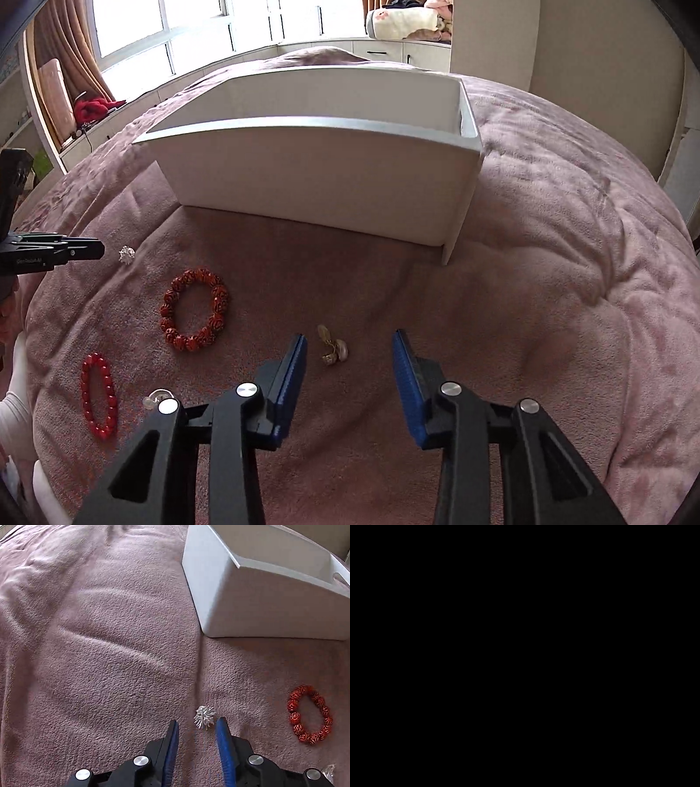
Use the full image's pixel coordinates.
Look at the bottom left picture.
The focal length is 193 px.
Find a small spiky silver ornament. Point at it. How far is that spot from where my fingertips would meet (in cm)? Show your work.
Where the fingertips would meet: pixel (195, 726), depth: about 13.1 cm
Small spiky silver ornament: pixel (204, 717), depth: about 16.1 cm
Forward = object depth - fingertip depth = 16.1 - 13.1 = 3.0 cm
Right of the fingertips: about 0.7 cm
Down from the fingertips: about 0.0 cm
Total distance = sqrt(forward^2 + right^2 + down^2) = sqrt(3.0^2 + 0.7^2 + 0.0^2) = 3.1 cm
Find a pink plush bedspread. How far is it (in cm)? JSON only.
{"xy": [69, 648], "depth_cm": 15.4}
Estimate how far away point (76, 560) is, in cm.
21.4
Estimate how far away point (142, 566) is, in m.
0.22
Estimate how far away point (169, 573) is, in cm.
23.0
